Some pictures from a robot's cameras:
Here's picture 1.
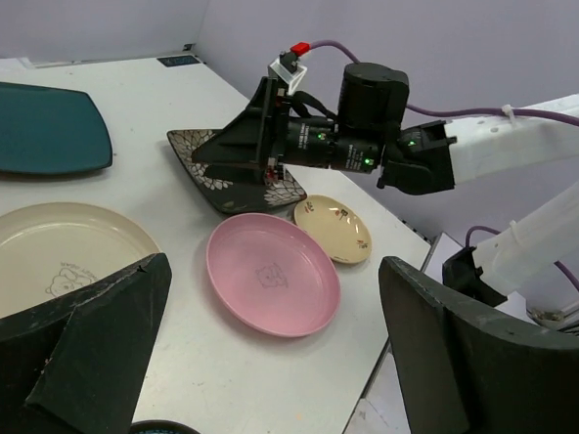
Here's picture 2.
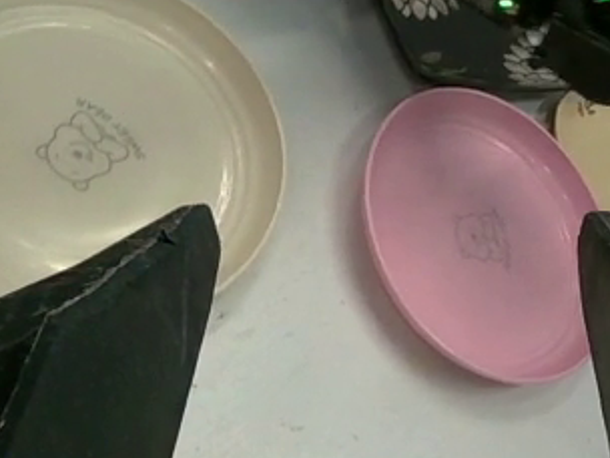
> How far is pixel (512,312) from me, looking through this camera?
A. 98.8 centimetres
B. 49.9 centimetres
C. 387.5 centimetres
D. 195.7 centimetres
B. 49.9 centimetres
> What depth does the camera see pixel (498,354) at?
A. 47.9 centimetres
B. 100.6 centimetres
A. 47.9 centimetres
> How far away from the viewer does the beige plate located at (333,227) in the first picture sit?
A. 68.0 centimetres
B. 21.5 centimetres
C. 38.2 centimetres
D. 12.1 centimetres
A. 68.0 centimetres
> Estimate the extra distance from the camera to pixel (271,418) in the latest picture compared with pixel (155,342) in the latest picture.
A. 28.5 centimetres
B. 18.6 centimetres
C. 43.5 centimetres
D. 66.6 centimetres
A. 28.5 centimetres
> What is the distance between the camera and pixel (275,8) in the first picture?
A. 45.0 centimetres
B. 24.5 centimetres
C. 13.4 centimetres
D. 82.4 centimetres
D. 82.4 centimetres
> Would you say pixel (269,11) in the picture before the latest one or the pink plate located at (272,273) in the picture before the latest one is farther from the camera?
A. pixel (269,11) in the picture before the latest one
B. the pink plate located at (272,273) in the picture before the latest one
A. pixel (269,11) in the picture before the latest one
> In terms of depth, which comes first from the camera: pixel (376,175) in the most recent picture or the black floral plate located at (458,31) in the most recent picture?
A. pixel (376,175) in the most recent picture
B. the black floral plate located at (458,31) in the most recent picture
A. pixel (376,175) in the most recent picture
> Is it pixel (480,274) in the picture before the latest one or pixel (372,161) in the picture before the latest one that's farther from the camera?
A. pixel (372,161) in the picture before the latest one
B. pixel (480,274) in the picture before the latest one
B. pixel (480,274) in the picture before the latest one
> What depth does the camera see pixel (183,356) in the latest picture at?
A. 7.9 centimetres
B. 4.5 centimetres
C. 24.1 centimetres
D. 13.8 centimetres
D. 13.8 centimetres
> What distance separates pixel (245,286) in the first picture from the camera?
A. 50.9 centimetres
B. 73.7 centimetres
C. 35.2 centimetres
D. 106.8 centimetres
A. 50.9 centimetres
